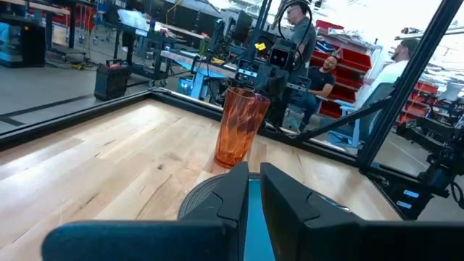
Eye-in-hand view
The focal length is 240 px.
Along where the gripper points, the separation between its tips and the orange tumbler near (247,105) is three hundred fifty-eight millimetres.
